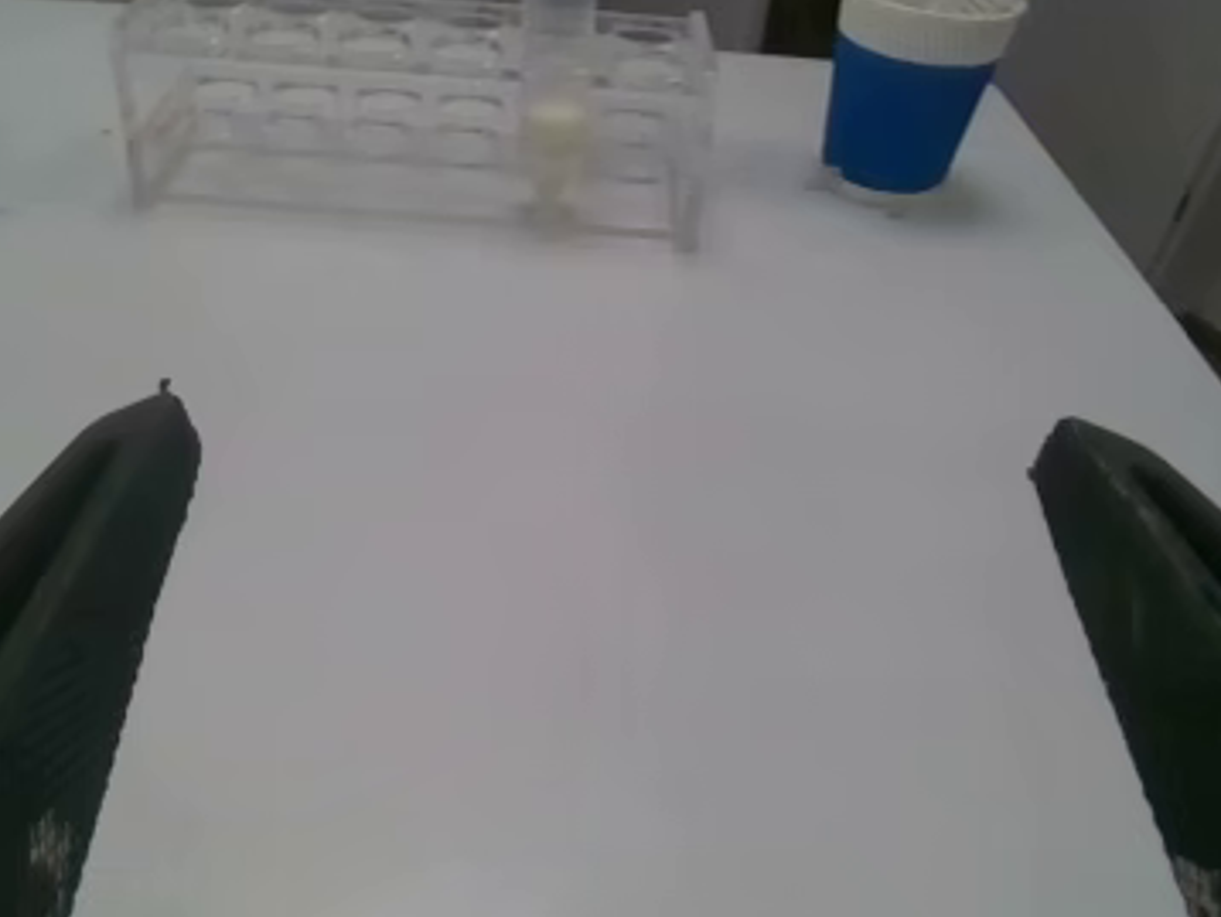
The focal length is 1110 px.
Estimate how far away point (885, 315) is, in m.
0.440
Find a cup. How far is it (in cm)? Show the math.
Pixel: (929, 18)
Edges: (835, 74), (980, 92)
Size in pixels = √((980 - 835)² + (92 - 74)²) = 146 px
Real size ≈ 6.2 cm
Depth = focal length · real size / size in pixels = 1110 · 6.2 / 146 = 47.1 cm
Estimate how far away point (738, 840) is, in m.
0.259
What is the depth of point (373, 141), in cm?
49.7
